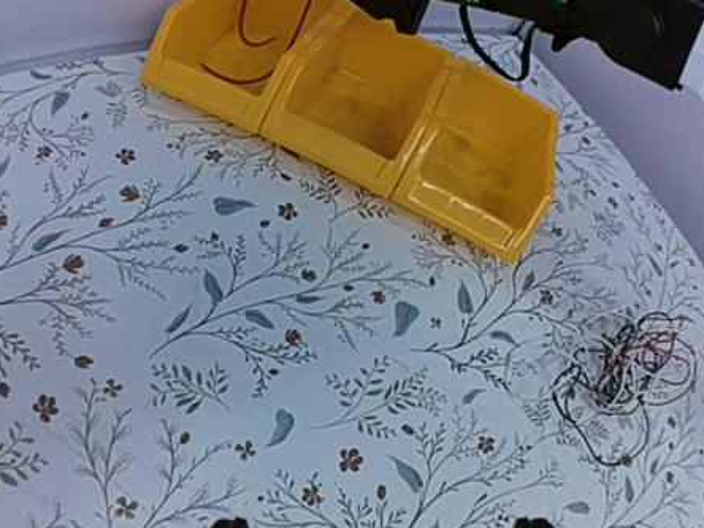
Check the photo: how much farther is the yellow bin at <354, 97> than the surface at <474, 286>? Close to 8.4 cm.
the depth at the surface at <562, 132>? I'd estimate 64.0 cm.
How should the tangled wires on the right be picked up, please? Gently grasp the middle of the bundle.
Now find how far the yellow bin at <354, 97> is from the surface at <173, 80>. It comes to 18.8 cm.
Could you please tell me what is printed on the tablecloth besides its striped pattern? The surface isn't striped; it has a pattern of leafy sprigs and small flowers.
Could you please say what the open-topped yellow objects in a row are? Plastic storage bins.
